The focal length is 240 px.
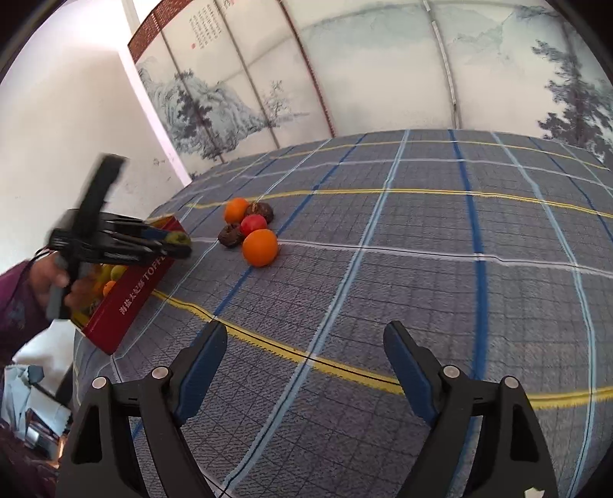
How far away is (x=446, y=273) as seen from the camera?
154 millimetres

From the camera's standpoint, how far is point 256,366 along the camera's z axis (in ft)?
0.493

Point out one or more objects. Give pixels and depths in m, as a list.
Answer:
- red box [130, 302]: 0.242 m
- painted folding screen [383, 69]: 0.572 m

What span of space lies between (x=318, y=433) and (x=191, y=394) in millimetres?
78

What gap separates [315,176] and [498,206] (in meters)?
0.276

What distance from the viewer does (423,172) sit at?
27.7 centimetres

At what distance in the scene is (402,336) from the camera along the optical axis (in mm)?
91

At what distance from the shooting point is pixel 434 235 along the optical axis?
0.612ft

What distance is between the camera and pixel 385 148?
39.0 centimetres

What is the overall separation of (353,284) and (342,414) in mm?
98

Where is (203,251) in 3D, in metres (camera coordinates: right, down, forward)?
(-0.142, -0.013, 0.306)

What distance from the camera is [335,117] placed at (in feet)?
2.603

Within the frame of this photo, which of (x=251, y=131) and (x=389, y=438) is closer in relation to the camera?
(x=389, y=438)

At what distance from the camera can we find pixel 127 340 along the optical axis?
216mm

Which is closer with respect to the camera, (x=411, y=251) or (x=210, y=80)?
(x=411, y=251)

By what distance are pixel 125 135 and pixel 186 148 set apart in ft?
1.840

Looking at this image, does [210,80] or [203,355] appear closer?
[203,355]

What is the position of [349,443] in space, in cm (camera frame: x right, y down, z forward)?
(2.3, 9.6, 9.5)
